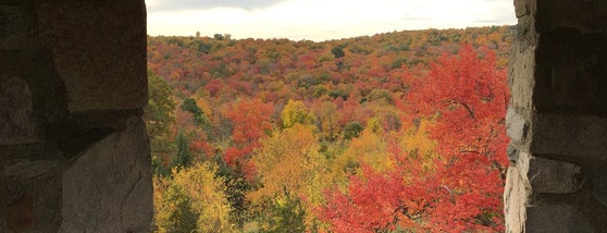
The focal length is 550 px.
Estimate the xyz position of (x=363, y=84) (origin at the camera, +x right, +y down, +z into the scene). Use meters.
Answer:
(2.54, -1.35, 23.10)

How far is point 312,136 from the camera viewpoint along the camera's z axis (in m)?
20.9

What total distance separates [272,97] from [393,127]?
8483mm

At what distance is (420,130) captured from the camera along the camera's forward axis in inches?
513

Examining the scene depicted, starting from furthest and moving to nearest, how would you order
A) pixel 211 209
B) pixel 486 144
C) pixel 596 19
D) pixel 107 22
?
1. pixel 211 209
2. pixel 486 144
3. pixel 596 19
4. pixel 107 22

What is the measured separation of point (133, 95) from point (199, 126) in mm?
18205

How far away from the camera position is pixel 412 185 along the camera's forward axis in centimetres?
741

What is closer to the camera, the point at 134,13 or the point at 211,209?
the point at 134,13

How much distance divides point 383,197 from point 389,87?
46.2ft

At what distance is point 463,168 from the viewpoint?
6627 mm

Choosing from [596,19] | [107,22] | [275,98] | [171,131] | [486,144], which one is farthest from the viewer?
[275,98]

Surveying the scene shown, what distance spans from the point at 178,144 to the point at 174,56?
35.4 ft

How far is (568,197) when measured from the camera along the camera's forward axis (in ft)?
5.67

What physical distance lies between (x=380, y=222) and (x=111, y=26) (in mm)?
6379

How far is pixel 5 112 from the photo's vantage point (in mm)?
1291

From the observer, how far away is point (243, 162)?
61.2 feet

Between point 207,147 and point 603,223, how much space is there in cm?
1669

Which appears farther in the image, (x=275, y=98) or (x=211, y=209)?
(x=275, y=98)

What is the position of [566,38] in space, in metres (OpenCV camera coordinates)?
(0.80, -0.24, 1.68)

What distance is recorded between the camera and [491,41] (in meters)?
22.1

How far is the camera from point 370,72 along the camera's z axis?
2365 cm

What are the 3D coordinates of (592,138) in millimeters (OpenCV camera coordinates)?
(887, 69, 1701)

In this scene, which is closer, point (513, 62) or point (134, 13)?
point (134, 13)
